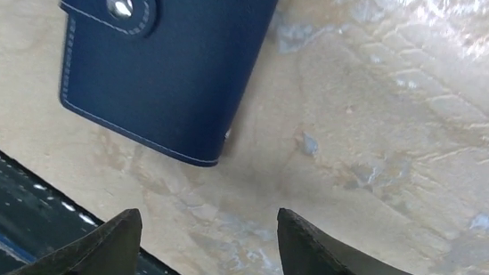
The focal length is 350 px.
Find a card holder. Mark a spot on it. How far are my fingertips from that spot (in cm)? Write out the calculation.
Where the fingertips would meet: pixel (207, 217), depth ≈ 14.9 cm
Card holder: pixel (165, 32), depth ≈ 12.7 cm
Forward = object depth - fingertip depth = 12.7 - 14.9 = -2.2 cm
Right of the fingertips ≈ -1.5 cm
Down from the fingertips ≈ -7.0 cm
Straight-line distance = √(forward² + right² + down²) = √((-2.2)² + (-1.5)² + (-7.0)²) = 7.5 cm
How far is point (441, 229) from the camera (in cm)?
14.7
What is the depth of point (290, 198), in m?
0.162
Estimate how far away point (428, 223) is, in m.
0.148
